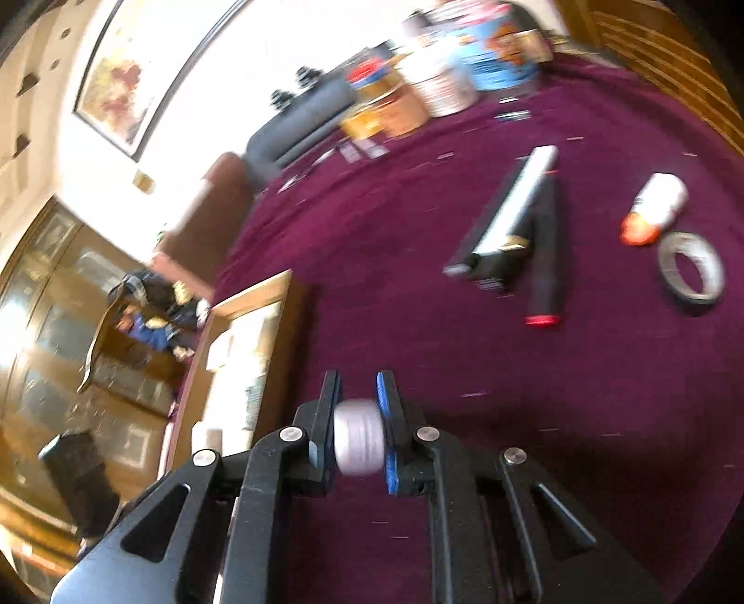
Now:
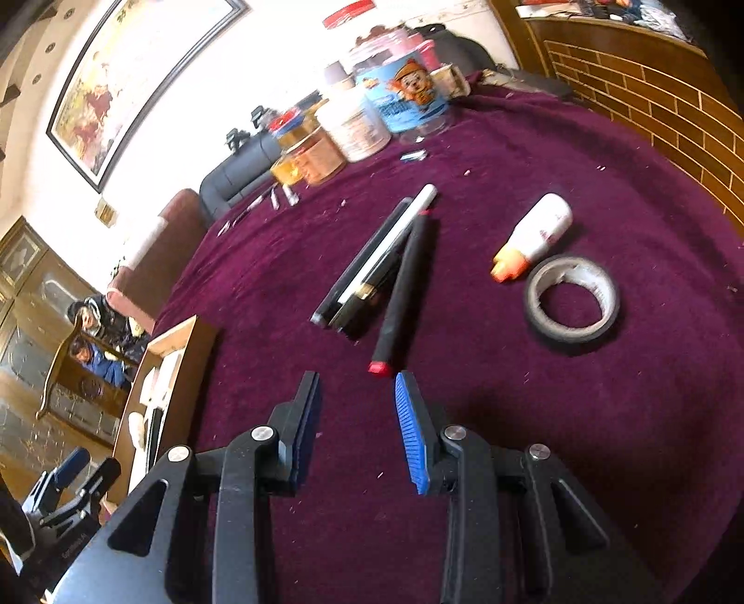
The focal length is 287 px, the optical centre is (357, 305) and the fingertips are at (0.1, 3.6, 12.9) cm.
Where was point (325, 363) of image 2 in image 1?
[463, 317]
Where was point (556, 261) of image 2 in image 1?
[677, 233]
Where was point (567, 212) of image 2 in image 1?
[683, 189]
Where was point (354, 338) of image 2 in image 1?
[504, 290]
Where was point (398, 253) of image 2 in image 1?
[533, 209]
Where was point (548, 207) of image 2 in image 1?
[663, 182]
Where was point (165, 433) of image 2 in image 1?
[265, 394]
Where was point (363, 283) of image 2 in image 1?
[510, 235]
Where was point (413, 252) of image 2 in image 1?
[553, 208]
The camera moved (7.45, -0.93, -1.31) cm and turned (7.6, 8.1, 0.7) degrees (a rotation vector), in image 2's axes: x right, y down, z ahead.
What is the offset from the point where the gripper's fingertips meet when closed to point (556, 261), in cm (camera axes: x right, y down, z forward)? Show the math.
In image 1: (677, 233)
Lens distortion: too large to triangulate
Depth by eye ≈ 13.7 cm
Right of the camera ≈ 11.6 cm
Down from the camera ≈ -2.6 cm
Offset = (right, down, depth) - fingertips = (11.6, -2.6, 13.7) - (0.1, 3.6, 12.9) = (11.5, -6.2, 0.8) cm
Between the fingers? no
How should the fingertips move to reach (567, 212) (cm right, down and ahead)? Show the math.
In image 1: (683, 189)
Lens distortion: too large to triangulate
Depth by eye ≈ 14.1 cm
Right of the camera ≈ 13.5 cm
Down from the camera ≈ -6.0 cm
Offset = (right, down, depth) - fingertips = (13.5, -6.0, 14.1) - (0.1, 3.6, 12.9) = (13.4, -9.6, 1.2) cm
Between the fingers? no
